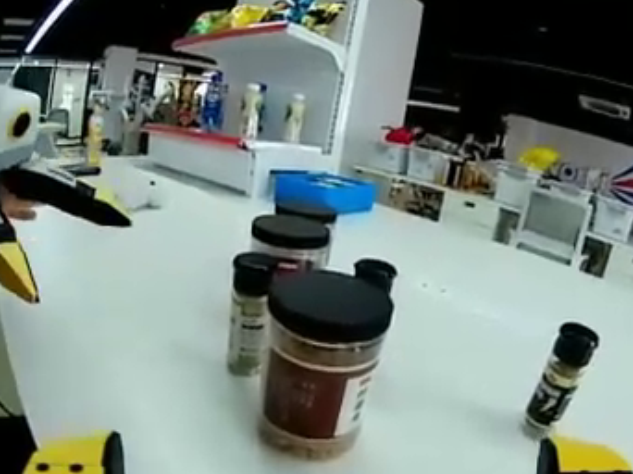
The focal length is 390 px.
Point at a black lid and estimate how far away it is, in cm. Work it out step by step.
Location: (322, 306)
Opposite edges: (270, 292), (388, 322)
Size in the image = sqrt((388 - 270)^2 + (322 - 292)^2) = 122 px
Actual size: about 7.8 cm
Depth = focal length * actual size / size in the image = 390 * 7.8 / 122 = 24.9 cm
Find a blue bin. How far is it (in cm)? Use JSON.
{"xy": [322, 187], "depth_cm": 101.7}
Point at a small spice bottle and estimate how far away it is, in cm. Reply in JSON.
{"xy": [574, 345], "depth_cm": 28.0}
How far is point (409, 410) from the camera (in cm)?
33.6
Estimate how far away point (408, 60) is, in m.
3.472
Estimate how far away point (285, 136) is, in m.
1.316
